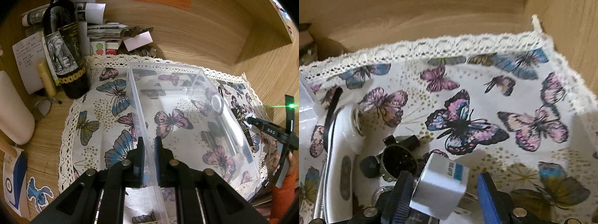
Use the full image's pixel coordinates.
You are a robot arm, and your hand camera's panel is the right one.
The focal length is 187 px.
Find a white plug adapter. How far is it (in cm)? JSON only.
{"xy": [441, 188], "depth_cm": 10.9}
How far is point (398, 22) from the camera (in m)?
0.295
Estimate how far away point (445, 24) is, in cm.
30.0
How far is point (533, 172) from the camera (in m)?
0.141
